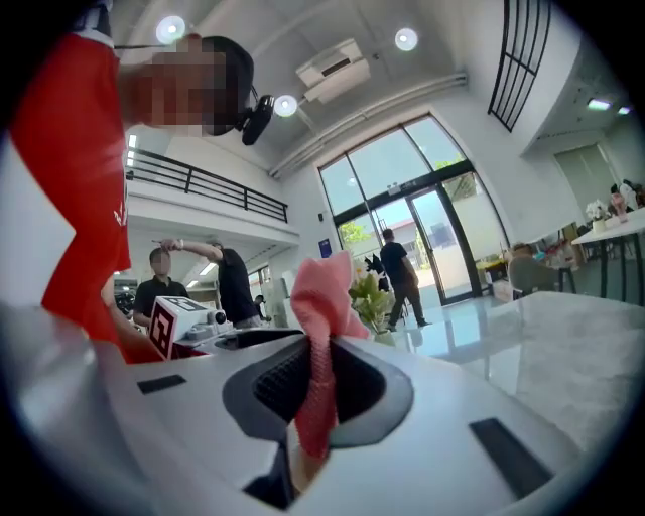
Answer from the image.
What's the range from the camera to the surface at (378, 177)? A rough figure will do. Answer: The estimated depth of the surface at (378, 177) from the camera is 3.2 meters.
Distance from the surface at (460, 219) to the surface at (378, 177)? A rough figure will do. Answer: The surface at (378, 177) and the surface at (460, 219) sit about 2.0 meters from each other.
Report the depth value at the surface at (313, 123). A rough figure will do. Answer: From the lens, the surface at (313, 123) is about 3.1 meters away.
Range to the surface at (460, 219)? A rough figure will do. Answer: The surface at (460, 219) appears at a camera distance of 2.4 meters.
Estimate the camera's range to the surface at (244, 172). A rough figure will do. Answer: From the look of it, the surface at (244, 172) is 3.3 meters from the camera.
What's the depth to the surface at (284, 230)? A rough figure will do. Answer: The camera is separated from the surface at (284, 230) by 3.6 meters.
